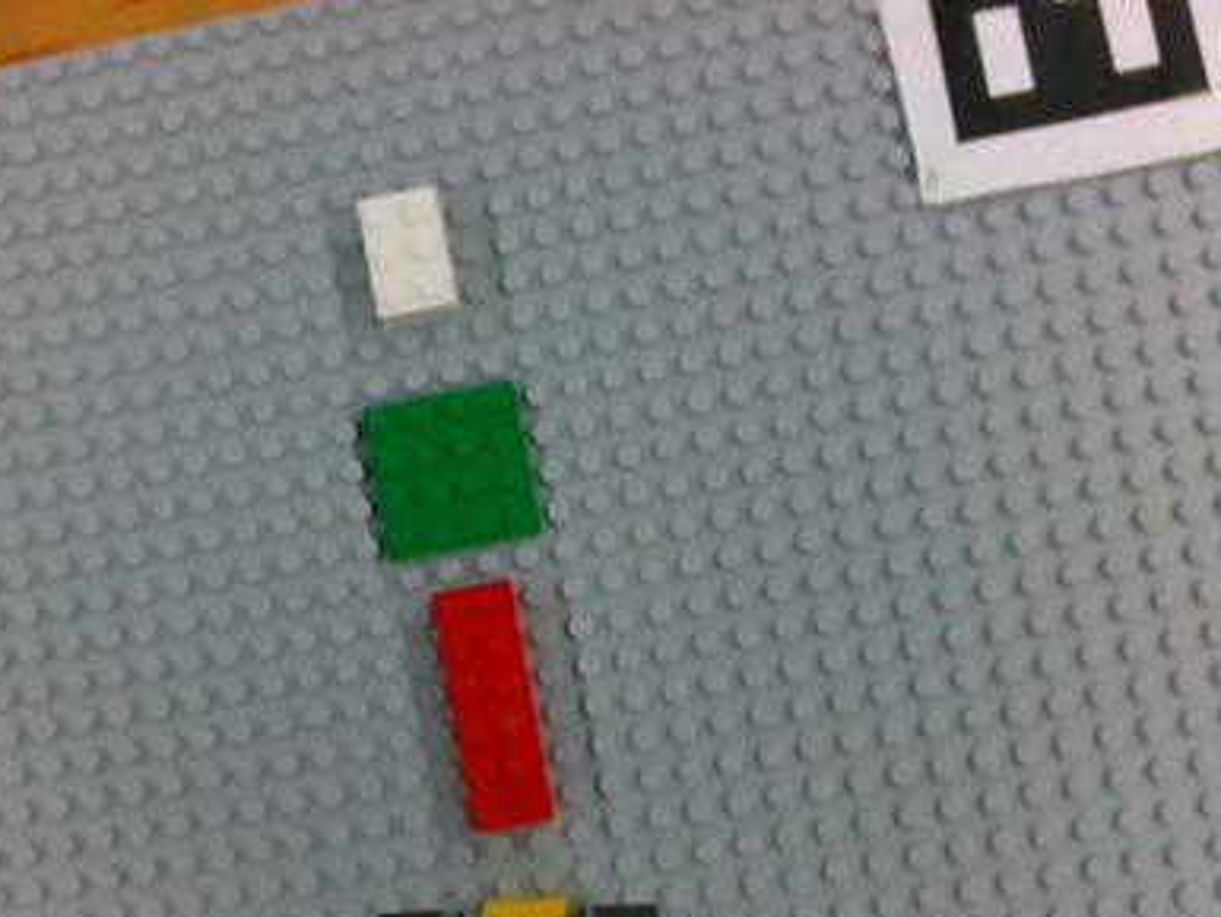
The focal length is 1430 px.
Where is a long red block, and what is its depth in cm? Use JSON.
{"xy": [474, 610], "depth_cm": 27.8}
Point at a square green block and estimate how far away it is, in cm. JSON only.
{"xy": [445, 439], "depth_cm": 28.6}
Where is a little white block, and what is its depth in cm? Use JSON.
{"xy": [410, 271], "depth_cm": 28.4}
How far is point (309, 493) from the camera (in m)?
0.292
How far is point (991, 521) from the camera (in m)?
0.280
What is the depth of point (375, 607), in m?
0.288
